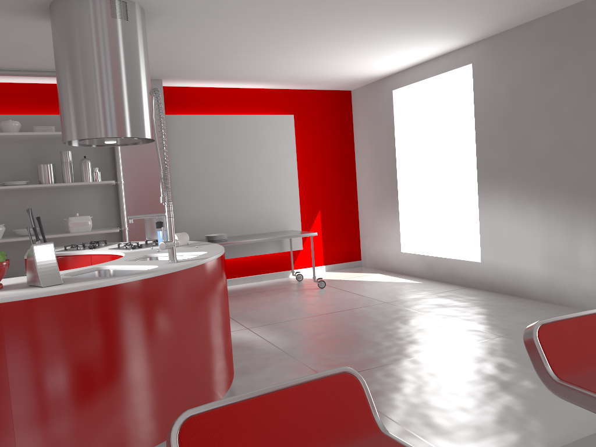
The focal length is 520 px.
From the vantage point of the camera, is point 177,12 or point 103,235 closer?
point 177,12

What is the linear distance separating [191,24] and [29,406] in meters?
3.18

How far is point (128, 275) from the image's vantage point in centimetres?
231

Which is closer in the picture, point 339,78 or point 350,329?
point 350,329

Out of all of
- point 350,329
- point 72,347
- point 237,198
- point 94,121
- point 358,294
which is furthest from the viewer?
point 237,198

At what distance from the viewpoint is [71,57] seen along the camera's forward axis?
346cm

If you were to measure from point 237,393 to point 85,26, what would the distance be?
2584 millimetres

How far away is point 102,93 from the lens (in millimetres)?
3475

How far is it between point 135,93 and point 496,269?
388cm

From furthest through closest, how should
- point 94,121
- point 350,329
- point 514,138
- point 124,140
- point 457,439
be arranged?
point 514,138
point 350,329
point 124,140
point 94,121
point 457,439

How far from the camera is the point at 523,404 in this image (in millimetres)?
2732

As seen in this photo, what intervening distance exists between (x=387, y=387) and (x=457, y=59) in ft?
12.8

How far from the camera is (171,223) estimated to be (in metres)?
2.63

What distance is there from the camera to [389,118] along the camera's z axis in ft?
22.2

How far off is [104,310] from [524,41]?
443cm

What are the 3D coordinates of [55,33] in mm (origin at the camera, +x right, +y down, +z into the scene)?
(-1657, -1299, 3528)

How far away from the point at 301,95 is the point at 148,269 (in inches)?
200

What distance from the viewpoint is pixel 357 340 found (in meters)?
4.06

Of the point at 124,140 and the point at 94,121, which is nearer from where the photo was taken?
the point at 94,121

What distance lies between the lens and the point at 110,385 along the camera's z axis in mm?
2187

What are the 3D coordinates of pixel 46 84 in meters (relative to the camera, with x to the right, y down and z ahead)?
(-2.84, -1.58, 5.85)

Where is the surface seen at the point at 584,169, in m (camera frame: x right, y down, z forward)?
(2.42, -0.46, 4.37)

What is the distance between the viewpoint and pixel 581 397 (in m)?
1.11
